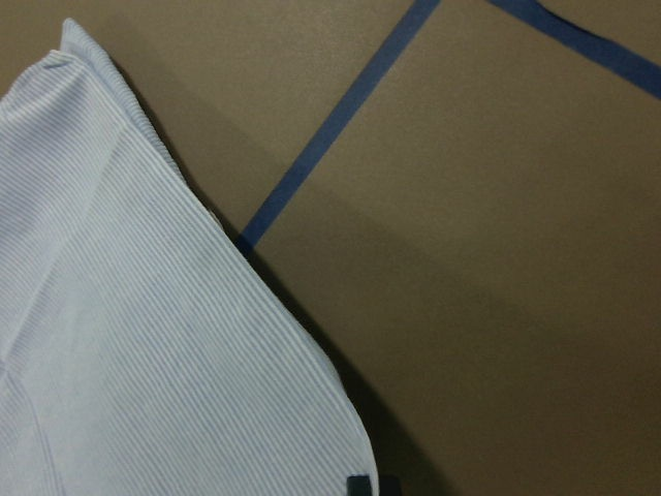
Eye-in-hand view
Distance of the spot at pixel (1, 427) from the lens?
27.1 cm
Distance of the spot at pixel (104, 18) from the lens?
27.7 cm
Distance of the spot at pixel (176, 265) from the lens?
23.4 cm
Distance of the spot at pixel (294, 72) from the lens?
22.9 cm
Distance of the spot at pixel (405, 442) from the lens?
19.4 cm
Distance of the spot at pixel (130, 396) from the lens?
23.4 cm
